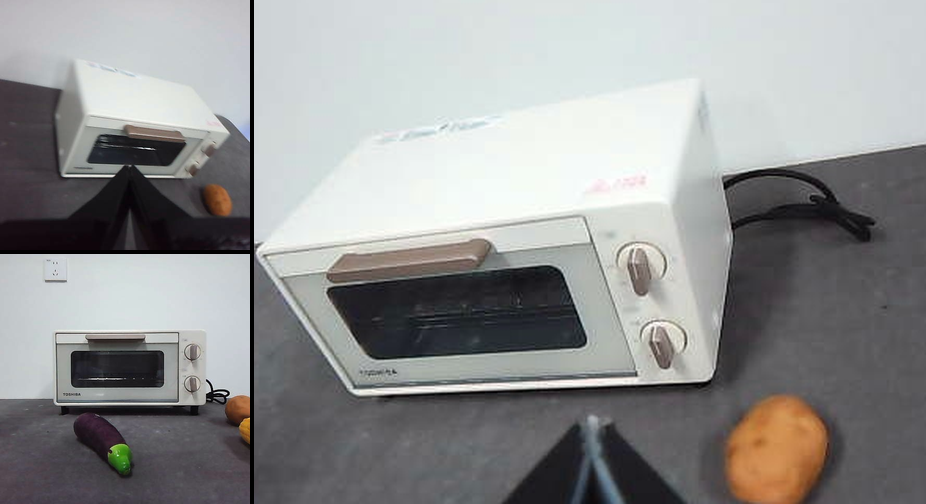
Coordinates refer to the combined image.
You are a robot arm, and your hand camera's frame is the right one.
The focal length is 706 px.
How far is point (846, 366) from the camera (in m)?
0.59
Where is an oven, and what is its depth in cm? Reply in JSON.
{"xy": [509, 249], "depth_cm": 53.4}
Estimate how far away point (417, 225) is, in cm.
54.4
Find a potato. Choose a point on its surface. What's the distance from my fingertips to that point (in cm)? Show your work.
Where the fingertips would meet: at (597, 439), depth: about 13.4 cm
Potato: at (779, 452), depth: about 47.8 cm
Ahead = object depth - fingertip depth = 47.8 - 13.4 = 34.4 cm
Right of the fingertips: about 12.2 cm
Down from the fingertips: about 7.6 cm
Distance = sqrt(ahead^2 + right^2 + down^2) = sqrt(34.4^2 + 12.2^2 + 7.6^2) = 37.3 cm
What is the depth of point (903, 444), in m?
0.52
